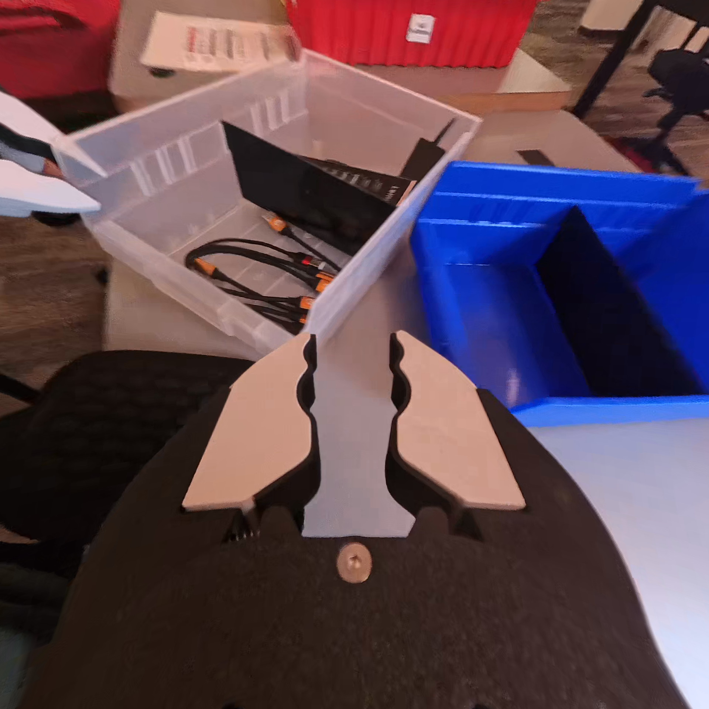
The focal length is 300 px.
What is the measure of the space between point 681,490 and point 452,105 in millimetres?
603

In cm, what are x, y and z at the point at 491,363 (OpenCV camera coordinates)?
(12.7, 0.9, 27.5)

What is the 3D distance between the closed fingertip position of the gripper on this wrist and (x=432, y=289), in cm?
13.4

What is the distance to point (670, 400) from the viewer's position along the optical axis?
16.5 centimetres

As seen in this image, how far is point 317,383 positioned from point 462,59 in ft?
2.183

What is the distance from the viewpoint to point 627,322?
238mm

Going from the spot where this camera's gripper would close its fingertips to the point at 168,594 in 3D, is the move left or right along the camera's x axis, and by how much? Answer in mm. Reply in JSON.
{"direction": "left", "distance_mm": 28}

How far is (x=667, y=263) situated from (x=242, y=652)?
0.446 m

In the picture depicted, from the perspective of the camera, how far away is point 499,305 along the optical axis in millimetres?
311

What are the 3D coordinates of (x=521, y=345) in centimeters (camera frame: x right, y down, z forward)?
(16.3, -0.9, 29.0)

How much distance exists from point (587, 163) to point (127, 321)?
67.4 cm

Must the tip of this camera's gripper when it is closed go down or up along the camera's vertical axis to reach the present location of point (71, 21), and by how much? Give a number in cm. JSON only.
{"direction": "up", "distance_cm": 53.7}

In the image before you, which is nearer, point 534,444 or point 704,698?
point 534,444

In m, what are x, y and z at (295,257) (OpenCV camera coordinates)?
(-0.058, -0.097, 0.296)

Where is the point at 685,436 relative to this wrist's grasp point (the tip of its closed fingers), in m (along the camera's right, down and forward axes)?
(0.294, 0.081, 0.120)

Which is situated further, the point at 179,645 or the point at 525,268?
the point at 525,268

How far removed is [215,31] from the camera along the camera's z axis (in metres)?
0.507

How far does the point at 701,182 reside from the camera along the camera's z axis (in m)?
2.051

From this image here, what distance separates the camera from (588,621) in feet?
0.149

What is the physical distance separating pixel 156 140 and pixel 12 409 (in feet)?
3.821

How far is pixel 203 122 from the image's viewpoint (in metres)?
0.261

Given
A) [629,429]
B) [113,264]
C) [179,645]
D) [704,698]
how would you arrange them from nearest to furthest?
[179,645] → [704,698] → [629,429] → [113,264]

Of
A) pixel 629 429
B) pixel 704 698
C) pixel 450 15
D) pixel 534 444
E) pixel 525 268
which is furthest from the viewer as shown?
pixel 450 15

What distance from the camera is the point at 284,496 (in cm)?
6.8

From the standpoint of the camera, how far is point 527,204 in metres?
0.279
